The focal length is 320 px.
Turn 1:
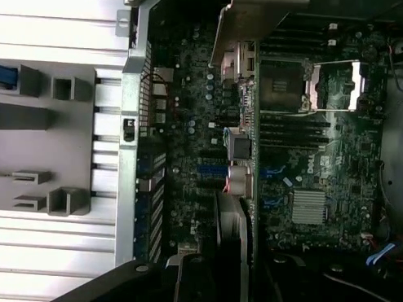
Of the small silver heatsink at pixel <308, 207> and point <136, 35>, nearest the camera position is point <136, 35>.
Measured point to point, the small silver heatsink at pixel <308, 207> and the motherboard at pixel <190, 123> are 19.2 centimetres apart.
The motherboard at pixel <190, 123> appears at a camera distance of 42.0 centimetres.
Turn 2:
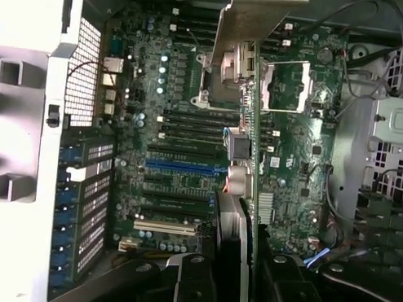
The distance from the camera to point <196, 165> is 42.3 centimetres.
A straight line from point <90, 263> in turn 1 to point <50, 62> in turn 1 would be 29.0 centimetres long.
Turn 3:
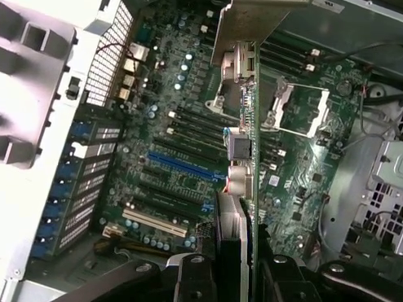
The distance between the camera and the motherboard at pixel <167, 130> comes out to 42.1 centimetres.
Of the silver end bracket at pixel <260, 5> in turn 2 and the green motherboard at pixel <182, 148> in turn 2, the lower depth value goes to the silver end bracket.
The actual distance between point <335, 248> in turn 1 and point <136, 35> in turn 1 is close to 36.7 centimetres.
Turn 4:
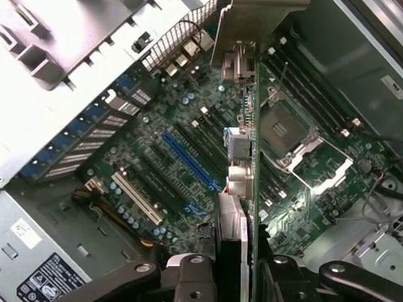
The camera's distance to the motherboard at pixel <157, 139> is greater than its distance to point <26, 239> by 14.1 centimetres.
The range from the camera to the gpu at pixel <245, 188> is 14.3 centimetres.
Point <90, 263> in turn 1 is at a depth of 46.8 centimetres.
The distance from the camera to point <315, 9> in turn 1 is 38.7 centimetres.
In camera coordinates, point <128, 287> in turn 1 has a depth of 9.3 centimetres.
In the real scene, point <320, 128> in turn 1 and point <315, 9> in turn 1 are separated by 15.0 centimetres, point to point.
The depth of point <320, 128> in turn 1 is 41.8 centimetres.
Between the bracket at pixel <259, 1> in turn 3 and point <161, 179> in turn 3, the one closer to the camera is the bracket at pixel <259, 1> in turn 3.
